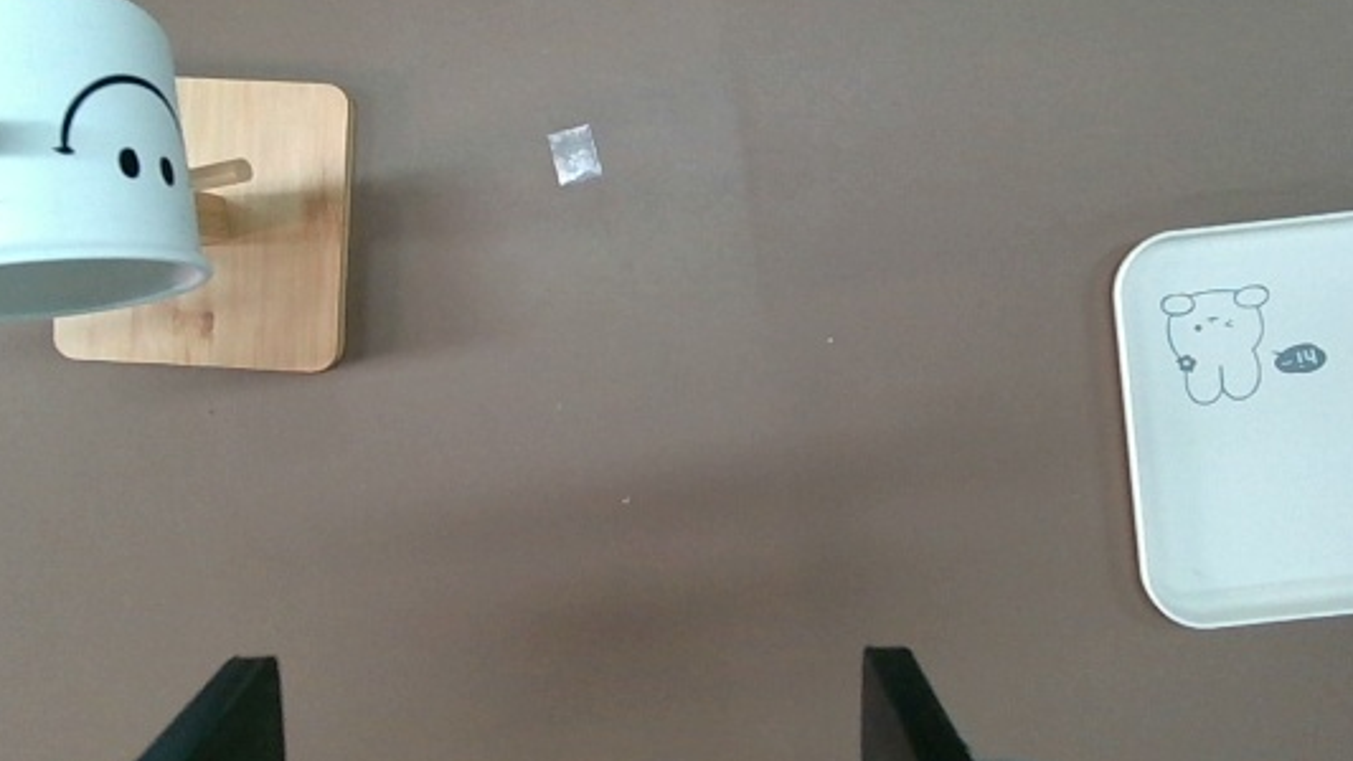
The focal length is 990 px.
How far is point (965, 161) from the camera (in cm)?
54.2
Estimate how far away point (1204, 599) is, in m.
0.537
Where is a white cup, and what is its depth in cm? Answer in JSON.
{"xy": [31, 188], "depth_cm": 26.5}
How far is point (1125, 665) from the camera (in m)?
0.545
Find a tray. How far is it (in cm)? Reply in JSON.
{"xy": [1283, 341], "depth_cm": 53.8}
